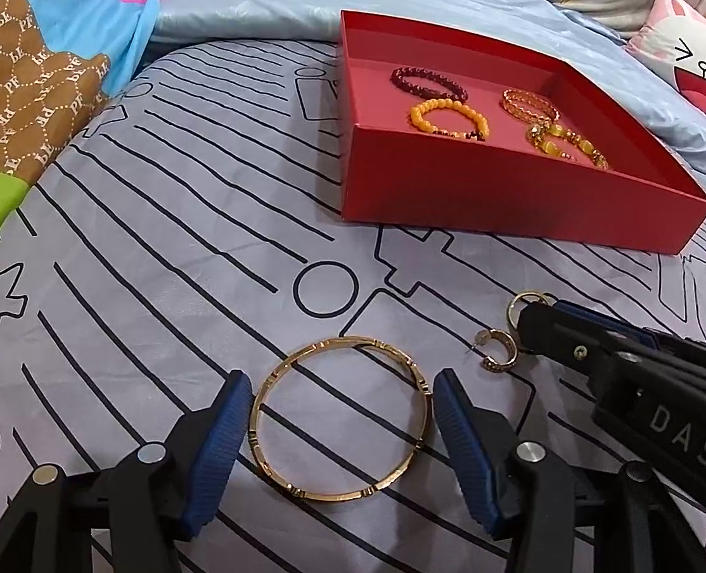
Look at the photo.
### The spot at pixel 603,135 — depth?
approximately 10.8 inches

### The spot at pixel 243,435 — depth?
approximately 4.2 inches

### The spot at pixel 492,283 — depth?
approximately 6.6 inches

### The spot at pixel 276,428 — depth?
approximately 4.6 inches

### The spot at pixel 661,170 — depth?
approximately 8.4 inches

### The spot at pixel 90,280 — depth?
approximately 5.3 inches

